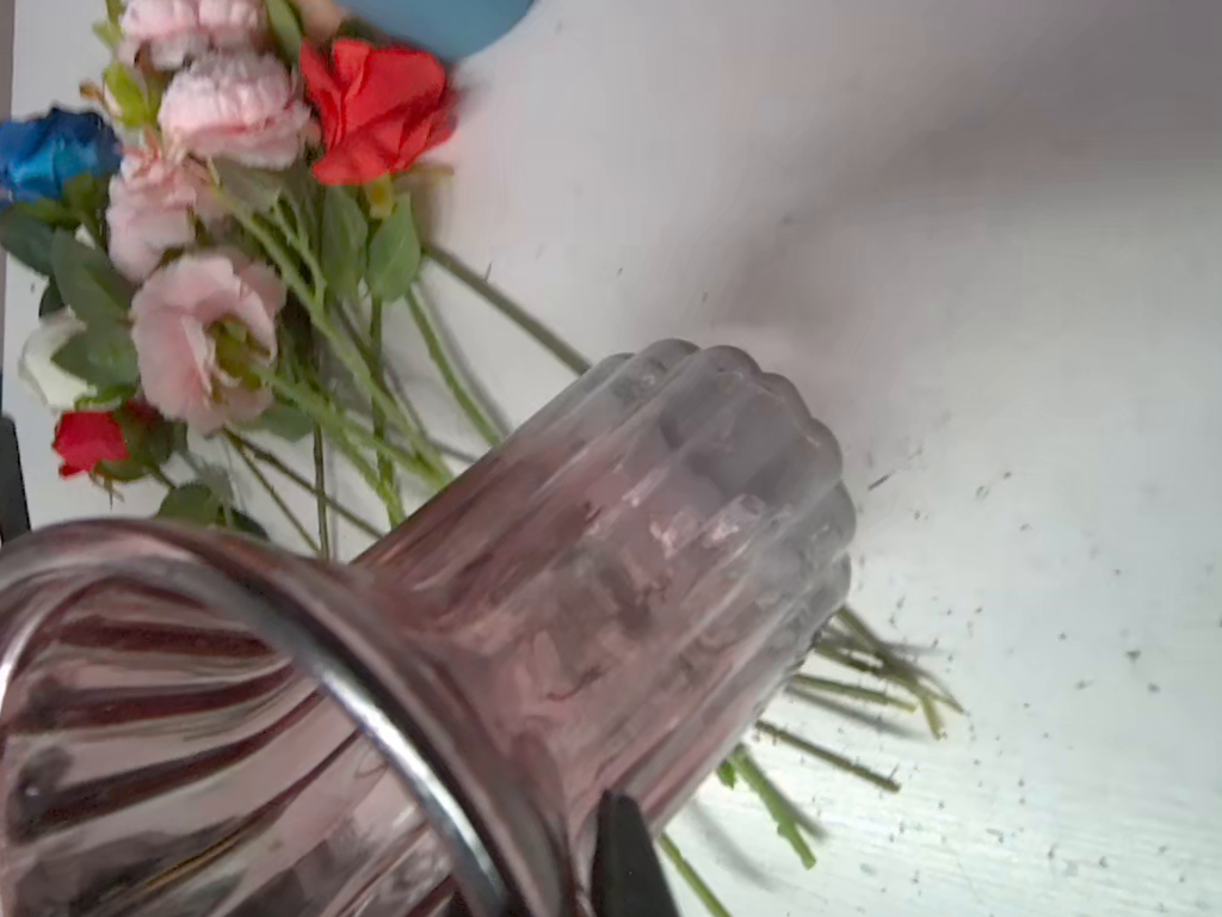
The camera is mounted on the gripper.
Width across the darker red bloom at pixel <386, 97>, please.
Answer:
6.0 centimetres
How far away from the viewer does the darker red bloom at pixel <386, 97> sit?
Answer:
36.1 centimetres
